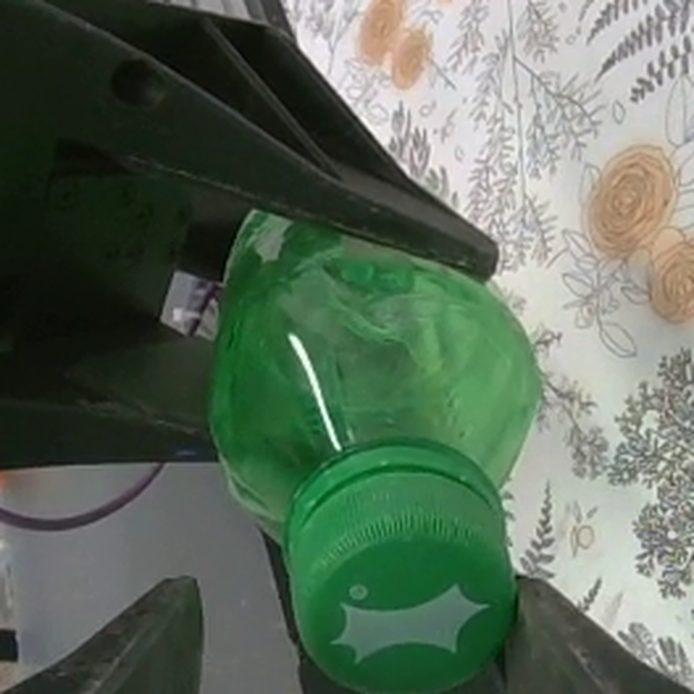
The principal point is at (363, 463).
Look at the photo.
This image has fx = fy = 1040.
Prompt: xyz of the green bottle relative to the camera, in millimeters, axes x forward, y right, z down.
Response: (158, 2, -12)

